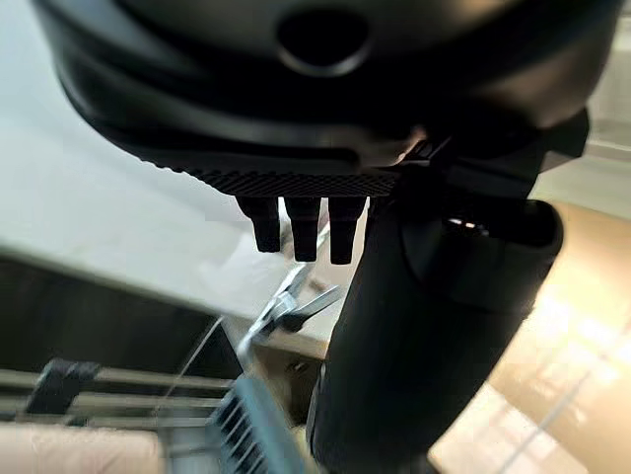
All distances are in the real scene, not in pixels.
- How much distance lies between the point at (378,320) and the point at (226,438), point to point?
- Approx. 15.0 inches
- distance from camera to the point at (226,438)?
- Approx. 13.9 inches
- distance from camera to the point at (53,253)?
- Approx. 13.3 inches
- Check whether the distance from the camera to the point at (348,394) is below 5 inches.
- Yes
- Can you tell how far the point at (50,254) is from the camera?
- Approx. 13.2 inches
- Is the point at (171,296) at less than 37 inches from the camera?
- Yes
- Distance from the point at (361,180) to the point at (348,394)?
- Approx. 2.0 inches
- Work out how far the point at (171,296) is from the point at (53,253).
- Approx. 5.5 inches
